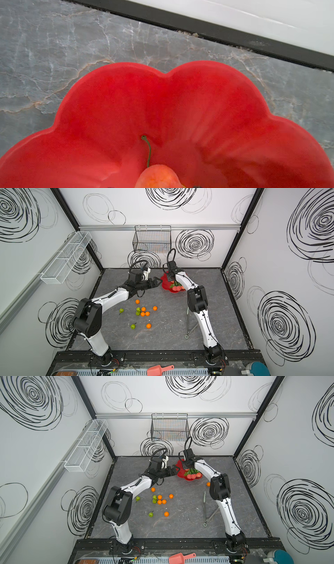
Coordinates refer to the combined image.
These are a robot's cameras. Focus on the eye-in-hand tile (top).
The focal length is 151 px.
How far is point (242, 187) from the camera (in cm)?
14.7
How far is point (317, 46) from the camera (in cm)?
20.7
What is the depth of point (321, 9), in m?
0.167
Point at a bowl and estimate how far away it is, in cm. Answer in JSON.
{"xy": [106, 105], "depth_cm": 12.1}
